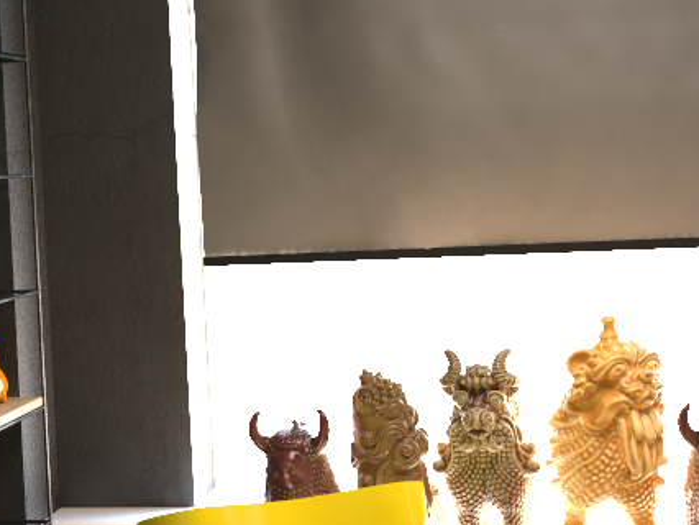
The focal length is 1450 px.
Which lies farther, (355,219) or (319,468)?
(355,219)

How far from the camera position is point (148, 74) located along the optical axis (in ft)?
14.5

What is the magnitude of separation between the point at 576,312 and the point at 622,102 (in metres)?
0.71

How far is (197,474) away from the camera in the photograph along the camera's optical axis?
4.55m

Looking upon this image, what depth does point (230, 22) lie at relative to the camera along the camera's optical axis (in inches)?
172

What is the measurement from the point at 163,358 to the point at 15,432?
0.51m

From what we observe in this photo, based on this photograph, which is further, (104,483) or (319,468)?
(104,483)

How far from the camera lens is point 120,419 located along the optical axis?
178 inches

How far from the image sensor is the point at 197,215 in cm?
467

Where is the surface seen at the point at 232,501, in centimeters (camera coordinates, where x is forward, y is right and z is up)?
(457, -37, -74)

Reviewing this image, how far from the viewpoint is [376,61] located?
4302mm

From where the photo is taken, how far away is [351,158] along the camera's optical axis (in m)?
4.36

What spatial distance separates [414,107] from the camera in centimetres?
430

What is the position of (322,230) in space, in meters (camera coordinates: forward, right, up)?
(4.40, -0.08, 0.10)

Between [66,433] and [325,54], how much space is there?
1.43 meters

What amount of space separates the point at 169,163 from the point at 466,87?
934mm

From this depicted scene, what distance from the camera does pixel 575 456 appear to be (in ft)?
12.1

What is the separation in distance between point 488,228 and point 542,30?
0.60 meters

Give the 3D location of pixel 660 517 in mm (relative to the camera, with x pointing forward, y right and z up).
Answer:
(4182, 863, -707)

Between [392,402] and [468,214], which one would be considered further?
[468,214]

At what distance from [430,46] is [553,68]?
0.36 meters
